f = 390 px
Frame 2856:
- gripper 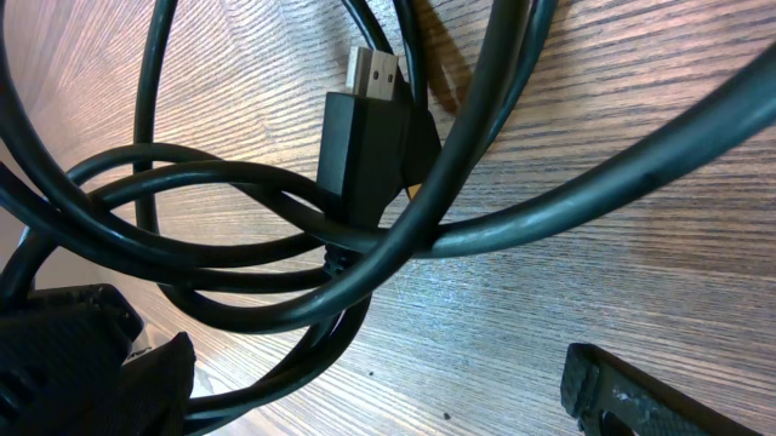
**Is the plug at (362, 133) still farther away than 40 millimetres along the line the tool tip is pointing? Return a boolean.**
False

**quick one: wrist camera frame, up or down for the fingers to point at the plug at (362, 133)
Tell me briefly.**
Shift up, then it points at the plug at (362, 133).

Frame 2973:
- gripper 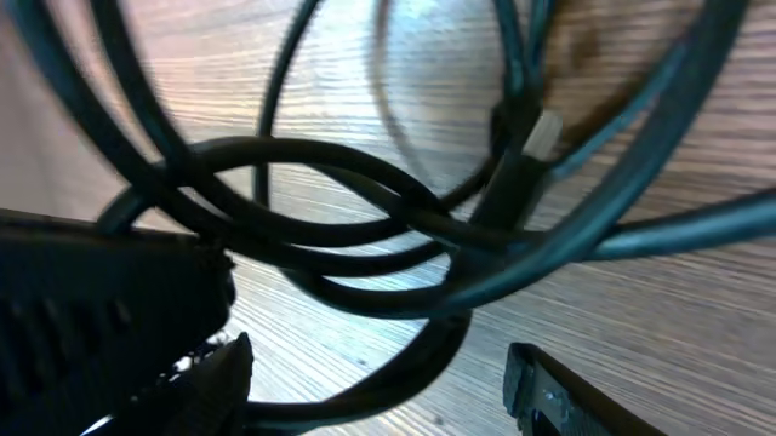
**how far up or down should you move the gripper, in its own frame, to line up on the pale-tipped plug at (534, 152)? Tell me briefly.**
43 millimetres up in the tool frame.

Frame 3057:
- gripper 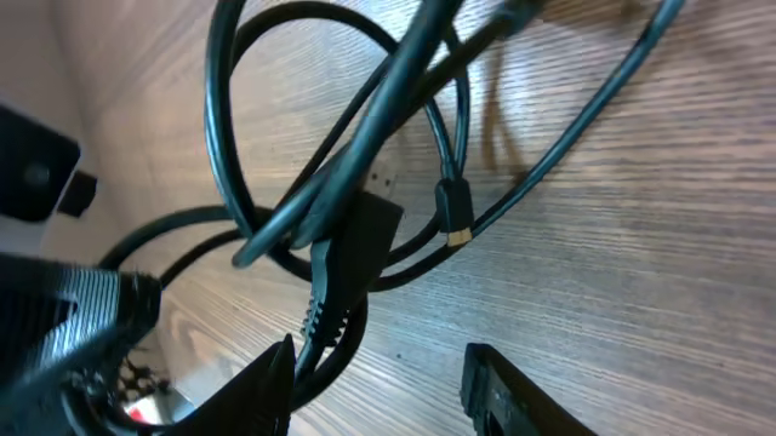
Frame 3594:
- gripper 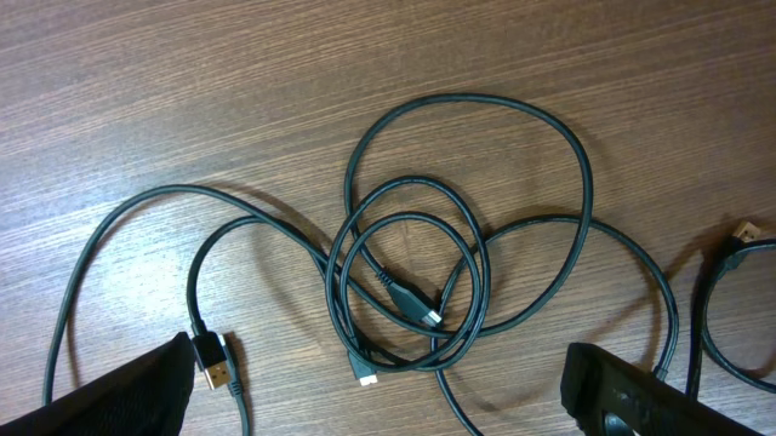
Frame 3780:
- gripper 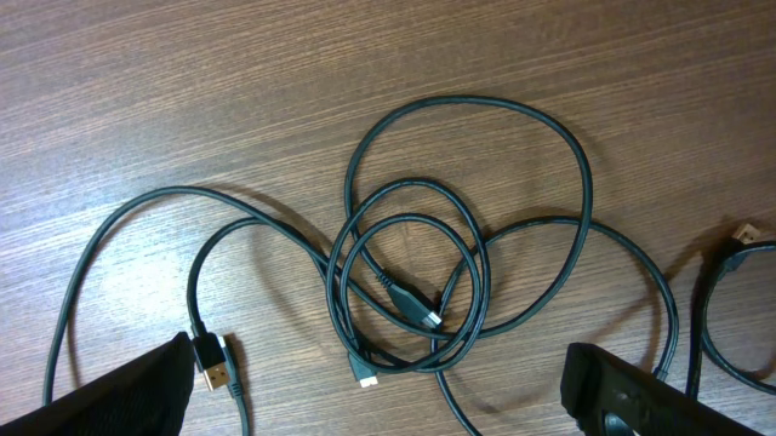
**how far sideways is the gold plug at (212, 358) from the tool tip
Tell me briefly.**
Something like 120 millimetres to the left.

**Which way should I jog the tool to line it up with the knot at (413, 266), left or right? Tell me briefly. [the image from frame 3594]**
Right, no doubt.

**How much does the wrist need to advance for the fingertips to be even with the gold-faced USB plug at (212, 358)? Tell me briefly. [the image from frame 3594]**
About 134 millimetres.

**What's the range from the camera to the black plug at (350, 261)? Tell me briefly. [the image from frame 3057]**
About 97 millimetres.

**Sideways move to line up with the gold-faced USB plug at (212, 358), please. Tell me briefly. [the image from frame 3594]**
Roughly 120 millimetres to the left for the gold-faced USB plug at (212, 358).

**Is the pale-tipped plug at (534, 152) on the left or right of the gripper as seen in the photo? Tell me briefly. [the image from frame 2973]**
Hmm, right.

